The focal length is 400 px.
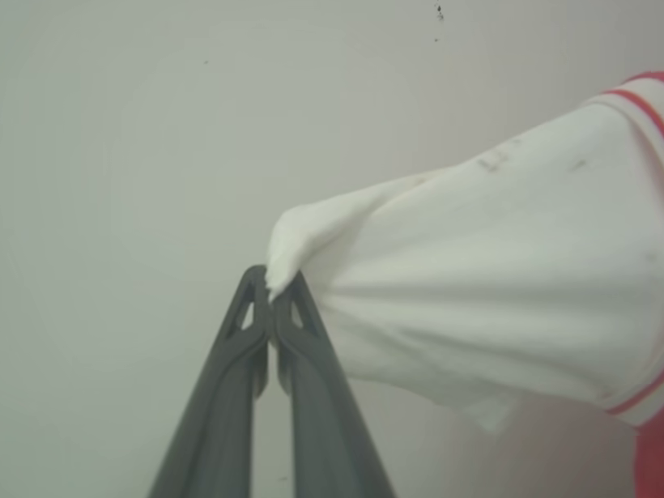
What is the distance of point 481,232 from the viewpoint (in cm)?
10.9

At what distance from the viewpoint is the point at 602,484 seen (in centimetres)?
38.7

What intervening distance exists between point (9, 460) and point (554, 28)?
645 mm

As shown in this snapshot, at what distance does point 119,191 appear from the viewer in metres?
0.281

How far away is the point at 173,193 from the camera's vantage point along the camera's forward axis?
28.5cm

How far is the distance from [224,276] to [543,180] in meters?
0.226

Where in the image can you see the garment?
(524, 277)

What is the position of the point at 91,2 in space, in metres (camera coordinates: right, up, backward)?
(-0.179, 0.186, -0.271)

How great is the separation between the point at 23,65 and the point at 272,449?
364 mm

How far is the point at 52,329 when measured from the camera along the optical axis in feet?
0.912

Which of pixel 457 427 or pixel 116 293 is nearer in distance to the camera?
pixel 116 293

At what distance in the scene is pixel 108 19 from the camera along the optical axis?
277 millimetres

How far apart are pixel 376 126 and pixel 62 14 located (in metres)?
0.260

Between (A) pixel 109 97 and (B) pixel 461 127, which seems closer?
(A) pixel 109 97

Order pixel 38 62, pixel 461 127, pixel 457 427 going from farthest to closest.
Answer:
pixel 461 127 → pixel 457 427 → pixel 38 62

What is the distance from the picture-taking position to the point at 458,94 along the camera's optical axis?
1.269 ft

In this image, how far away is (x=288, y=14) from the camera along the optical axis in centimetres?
32.5

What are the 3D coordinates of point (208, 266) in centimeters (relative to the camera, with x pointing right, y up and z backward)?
(-9.1, -1.2, -28.4)
